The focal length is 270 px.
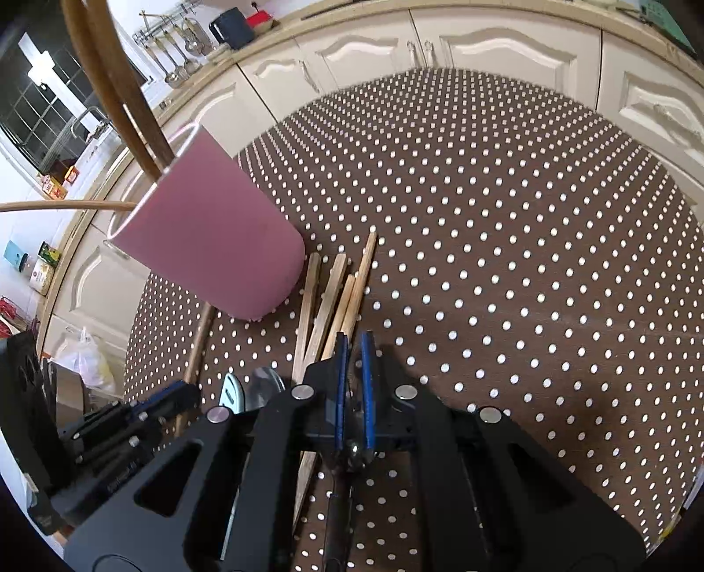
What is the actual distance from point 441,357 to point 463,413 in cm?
5.2

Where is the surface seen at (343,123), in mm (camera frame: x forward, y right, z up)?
(249, -10, 152)

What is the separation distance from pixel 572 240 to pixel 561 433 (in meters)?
0.104

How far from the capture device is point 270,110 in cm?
99.8

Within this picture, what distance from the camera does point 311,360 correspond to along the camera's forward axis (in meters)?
0.141

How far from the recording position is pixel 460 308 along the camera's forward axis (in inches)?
5.10

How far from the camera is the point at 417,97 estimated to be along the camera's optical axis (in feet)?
0.760

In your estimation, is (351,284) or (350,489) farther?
(351,284)

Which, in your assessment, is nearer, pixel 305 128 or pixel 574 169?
pixel 574 169

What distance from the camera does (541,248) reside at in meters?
0.124

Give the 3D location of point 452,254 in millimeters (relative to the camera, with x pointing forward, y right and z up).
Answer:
(144, 55, 10)

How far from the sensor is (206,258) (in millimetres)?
118

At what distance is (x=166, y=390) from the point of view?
0.142m

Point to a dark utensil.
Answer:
(352, 453)

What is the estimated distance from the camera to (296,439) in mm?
62

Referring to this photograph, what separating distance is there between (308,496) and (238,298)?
12.0cm

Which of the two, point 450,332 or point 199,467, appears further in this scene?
point 450,332

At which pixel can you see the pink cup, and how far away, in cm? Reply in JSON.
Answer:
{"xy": [210, 238], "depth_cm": 11.4}

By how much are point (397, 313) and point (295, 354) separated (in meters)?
0.061
